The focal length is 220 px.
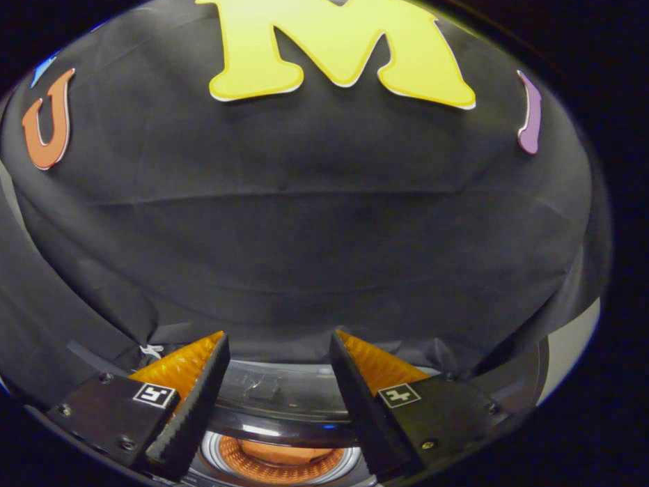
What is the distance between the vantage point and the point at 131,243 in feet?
1.31

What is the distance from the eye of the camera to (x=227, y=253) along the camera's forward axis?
0.43m

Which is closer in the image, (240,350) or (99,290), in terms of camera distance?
(99,290)

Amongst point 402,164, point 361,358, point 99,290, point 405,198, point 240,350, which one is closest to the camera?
point 361,358

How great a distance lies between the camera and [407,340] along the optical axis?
84.9 centimetres

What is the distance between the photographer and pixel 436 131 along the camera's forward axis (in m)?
0.26

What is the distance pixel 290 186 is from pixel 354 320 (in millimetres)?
538

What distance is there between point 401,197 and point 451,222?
14.2 centimetres

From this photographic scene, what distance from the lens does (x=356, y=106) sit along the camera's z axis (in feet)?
0.79

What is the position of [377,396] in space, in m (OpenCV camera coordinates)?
(0.027, 0.072, 0.071)

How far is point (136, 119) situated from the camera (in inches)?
7.96

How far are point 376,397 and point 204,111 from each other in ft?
1.22

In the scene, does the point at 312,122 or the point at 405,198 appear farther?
the point at 405,198

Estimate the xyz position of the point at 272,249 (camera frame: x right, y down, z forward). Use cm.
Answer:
(-10.0, 1.2, 42.8)

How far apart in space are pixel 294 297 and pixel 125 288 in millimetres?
631

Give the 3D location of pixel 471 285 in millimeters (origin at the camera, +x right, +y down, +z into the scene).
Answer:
(469, 143, 577)

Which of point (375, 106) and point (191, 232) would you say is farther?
point (191, 232)

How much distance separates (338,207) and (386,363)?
0.29 metres

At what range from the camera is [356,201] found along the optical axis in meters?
0.35

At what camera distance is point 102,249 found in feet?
1.33

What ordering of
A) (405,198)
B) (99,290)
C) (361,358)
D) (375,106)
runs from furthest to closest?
1. (99,290)
2. (405,198)
3. (375,106)
4. (361,358)

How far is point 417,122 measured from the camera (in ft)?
0.83

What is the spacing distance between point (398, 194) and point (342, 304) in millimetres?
384
